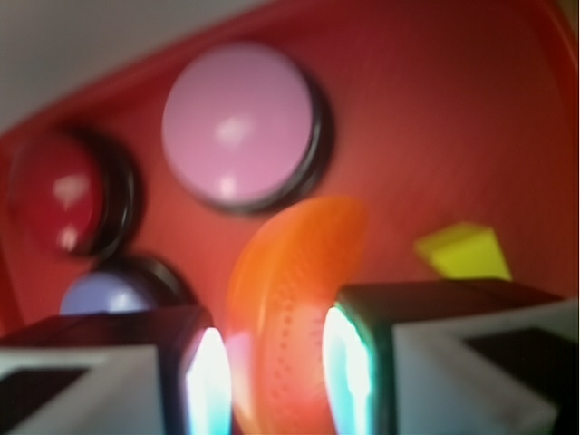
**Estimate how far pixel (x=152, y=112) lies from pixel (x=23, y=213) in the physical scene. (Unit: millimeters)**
around 100 mm

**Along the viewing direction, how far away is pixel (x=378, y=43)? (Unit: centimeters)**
around 15 cm

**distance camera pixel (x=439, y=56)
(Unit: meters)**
around 0.15 m

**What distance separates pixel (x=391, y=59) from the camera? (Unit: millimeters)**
around 151 mm

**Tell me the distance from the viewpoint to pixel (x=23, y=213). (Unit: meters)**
around 0.17 m

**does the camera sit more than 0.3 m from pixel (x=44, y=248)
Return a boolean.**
false

